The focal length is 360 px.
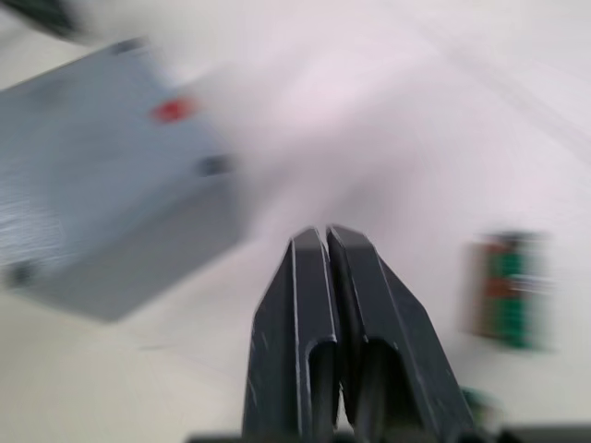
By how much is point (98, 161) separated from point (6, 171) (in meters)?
0.027

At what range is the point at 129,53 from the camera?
13.0 cm

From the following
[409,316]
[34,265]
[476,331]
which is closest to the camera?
[409,316]

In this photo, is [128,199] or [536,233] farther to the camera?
[536,233]

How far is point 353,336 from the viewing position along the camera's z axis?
0.064 m

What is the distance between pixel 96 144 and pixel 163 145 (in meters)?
0.021

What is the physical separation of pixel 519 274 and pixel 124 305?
165 millimetres

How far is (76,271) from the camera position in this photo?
10.5 centimetres

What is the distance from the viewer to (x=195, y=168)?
0.113 m

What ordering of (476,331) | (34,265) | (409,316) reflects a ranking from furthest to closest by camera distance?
(476,331) → (34,265) → (409,316)

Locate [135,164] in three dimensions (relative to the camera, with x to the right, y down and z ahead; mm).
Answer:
(-50, -17, 111)

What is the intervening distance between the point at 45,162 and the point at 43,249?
1.12 inches

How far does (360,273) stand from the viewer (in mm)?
71

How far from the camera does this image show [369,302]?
0.065 meters

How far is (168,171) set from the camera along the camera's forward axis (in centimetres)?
11.2

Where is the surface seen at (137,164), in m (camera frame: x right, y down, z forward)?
(-0.049, -0.017, 0.112)

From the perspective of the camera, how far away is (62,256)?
0.100m

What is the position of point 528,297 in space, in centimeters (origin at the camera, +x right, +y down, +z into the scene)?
(9.9, 3.3, 15.2)

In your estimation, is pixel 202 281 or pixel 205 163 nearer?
pixel 205 163

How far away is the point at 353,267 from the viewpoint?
72 millimetres

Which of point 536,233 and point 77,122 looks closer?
point 77,122

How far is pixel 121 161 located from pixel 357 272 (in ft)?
0.272

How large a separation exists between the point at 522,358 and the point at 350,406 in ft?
0.362
